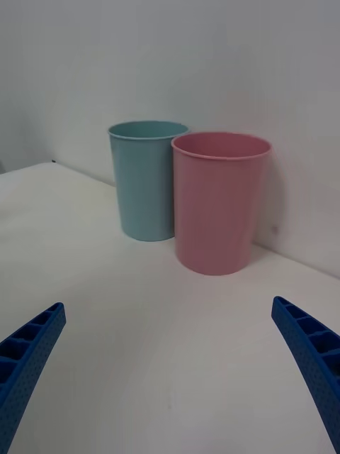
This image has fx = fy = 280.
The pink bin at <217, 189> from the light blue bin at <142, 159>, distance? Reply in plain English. The vector from the pink bin at <217, 189> to the light blue bin at <142, 159> has a length of 162 millimeters.
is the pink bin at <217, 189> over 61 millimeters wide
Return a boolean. True
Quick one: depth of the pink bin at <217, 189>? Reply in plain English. The pink bin at <217, 189> has a depth from the camera of 421 millimeters.
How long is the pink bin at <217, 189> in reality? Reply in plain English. A ruler laid along the pink bin at <217, 189> would read about 266 millimeters.
